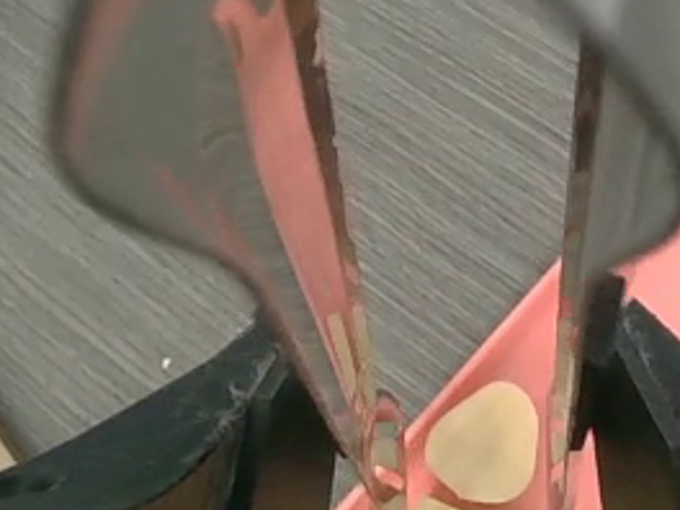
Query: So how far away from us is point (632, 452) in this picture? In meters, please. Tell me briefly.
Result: The z-distance from the camera to point (632, 452) is 0.107 meters.
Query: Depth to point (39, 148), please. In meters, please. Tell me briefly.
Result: The camera sees point (39, 148) at a depth of 0.372 meters.
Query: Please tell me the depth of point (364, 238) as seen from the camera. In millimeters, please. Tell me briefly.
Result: Seen from the camera, point (364, 238) lies at a depth of 334 millimeters.
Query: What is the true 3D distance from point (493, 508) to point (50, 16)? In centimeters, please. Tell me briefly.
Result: The real-world distance between point (493, 508) and point (50, 16) is approximately 24.6 centimeters.
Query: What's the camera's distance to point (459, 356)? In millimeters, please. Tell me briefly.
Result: From where the picture was taken, point (459, 356) is about 314 millimeters away.
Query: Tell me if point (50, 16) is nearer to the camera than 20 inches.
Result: yep
